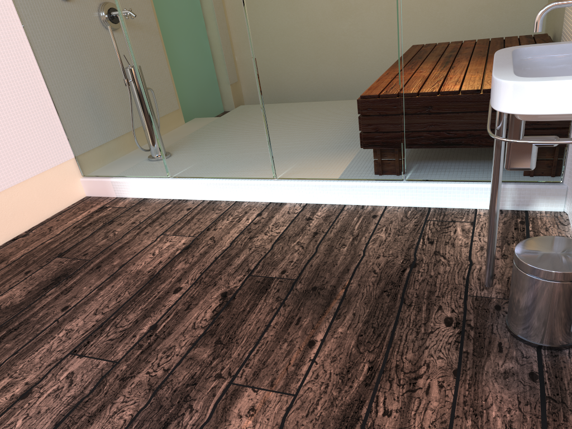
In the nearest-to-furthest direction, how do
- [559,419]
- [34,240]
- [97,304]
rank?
[559,419] < [97,304] < [34,240]

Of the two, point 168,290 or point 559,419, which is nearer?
point 559,419

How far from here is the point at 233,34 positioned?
2358 millimetres

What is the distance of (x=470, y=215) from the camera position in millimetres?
2294

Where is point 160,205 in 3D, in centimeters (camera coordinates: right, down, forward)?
(-74, -17, 292)

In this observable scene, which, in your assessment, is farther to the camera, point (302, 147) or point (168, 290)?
point (302, 147)

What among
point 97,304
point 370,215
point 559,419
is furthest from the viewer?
point 370,215

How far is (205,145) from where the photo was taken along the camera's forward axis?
2730mm

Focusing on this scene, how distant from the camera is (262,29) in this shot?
2297 mm

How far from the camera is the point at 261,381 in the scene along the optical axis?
1.51 metres

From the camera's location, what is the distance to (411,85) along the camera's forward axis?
7.17ft

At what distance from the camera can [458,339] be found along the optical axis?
5.10 ft

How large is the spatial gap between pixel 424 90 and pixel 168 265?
138 cm

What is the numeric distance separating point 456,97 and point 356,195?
0.67m

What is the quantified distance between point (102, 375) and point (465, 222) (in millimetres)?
1622

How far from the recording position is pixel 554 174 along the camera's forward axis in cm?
216

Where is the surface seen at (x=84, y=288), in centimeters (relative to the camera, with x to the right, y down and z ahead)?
(-87, 23, 214)

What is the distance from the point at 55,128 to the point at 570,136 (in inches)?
108

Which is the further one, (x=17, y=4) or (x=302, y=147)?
(x=17, y=4)

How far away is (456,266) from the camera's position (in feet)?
6.30

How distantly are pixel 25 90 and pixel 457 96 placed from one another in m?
2.30

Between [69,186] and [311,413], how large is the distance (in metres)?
2.38

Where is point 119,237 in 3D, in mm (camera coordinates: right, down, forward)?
(-870, 15, 2582)
